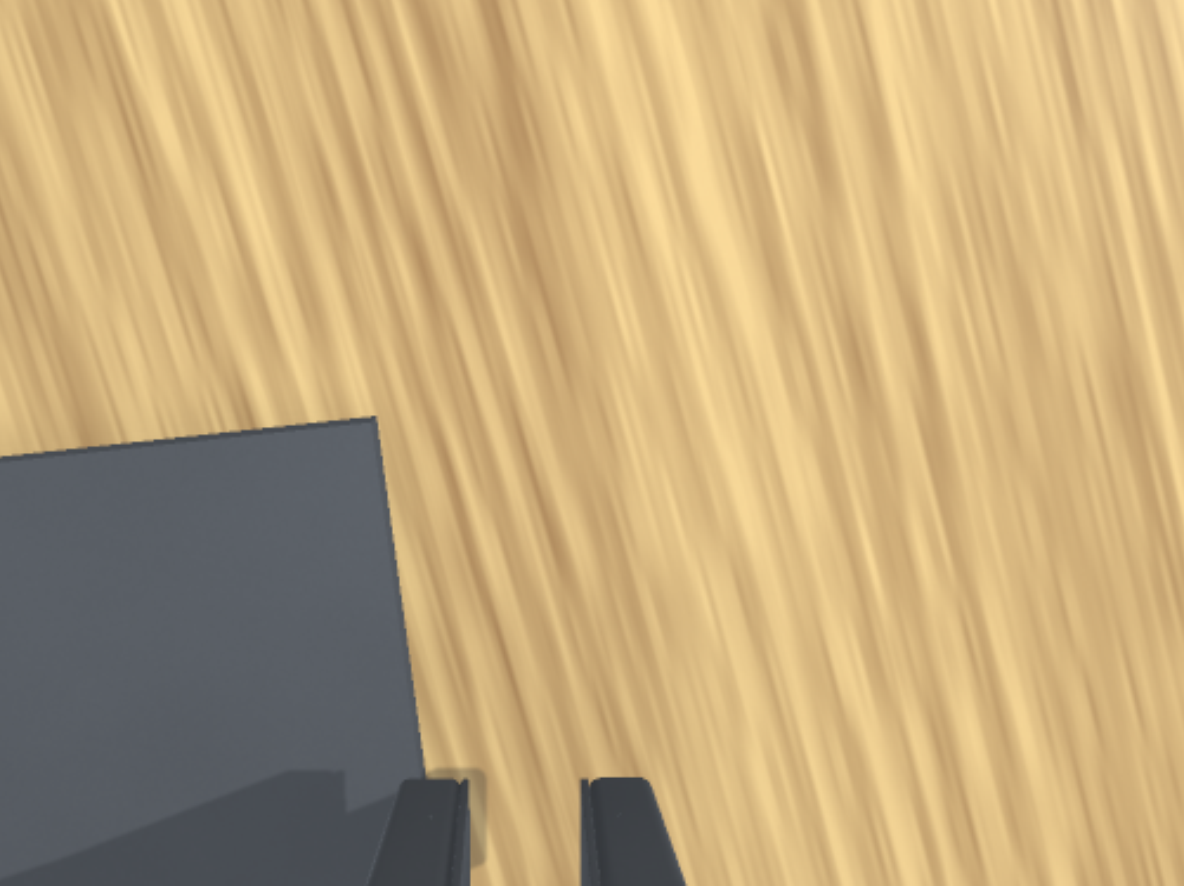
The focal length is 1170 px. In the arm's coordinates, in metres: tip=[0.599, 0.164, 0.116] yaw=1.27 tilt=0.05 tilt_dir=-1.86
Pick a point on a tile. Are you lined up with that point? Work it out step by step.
Tile: pixel (86, 667)
Spot straight below the gripper: (531, 753)
Offset right in the image ≈ -0.061 m
Offset up in the image ≈ 0.014 m
Image right, in the arm's axes = (cos(yaw), sin(yaw)) = (cos(1.27), sin(1.27)) = (0.296, 0.955)
Image up, in the arm's axes = (-sin(yaw), cos(yaw)) = (-0.955, 0.296)
Move = offset right × image right + offset up × image up = -0.061 × (0.296, 0.955) + 0.014 × (-0.955, 0.296) = (-0.031, -0.054) m
New position = tip + move = (0.599, 0.164) + (-0.031, -0.054) = (0.568, 0.110) m
Distance to move = √((-0.031)² + (-0.054)²) = 0.062 m
Lined up (within 0.02 m)? 0.062 ≥ 0.02, so no
